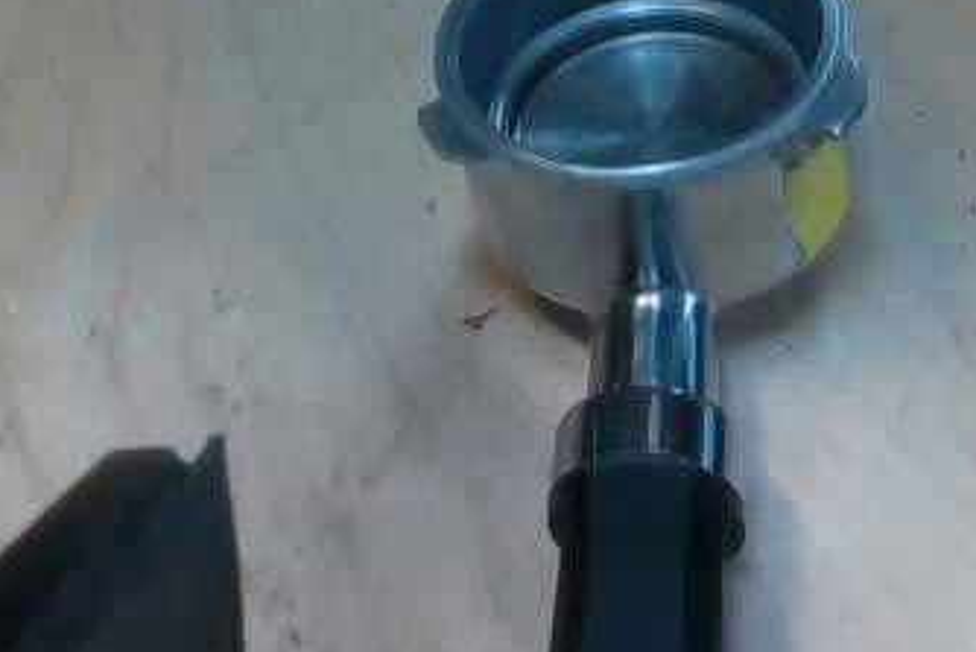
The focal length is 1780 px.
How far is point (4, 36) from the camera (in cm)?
31.6
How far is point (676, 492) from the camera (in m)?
0.22
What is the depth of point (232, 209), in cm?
28.9
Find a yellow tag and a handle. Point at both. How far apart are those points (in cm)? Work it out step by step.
Yellow tag: at (819, 176), depth ~ 24.6 cm
Handle: at (650, 527), depth ~ 22.1 cm
Gap in the image plane ~ 4.9 cm
Depth gap = 24.6 - 22.1 = 2.5 cm
Distance = sqrt(gap in the image plane**2 + depth gap**2) = sqrt(4.9**2 + 2.5**2) = 5.5 cm
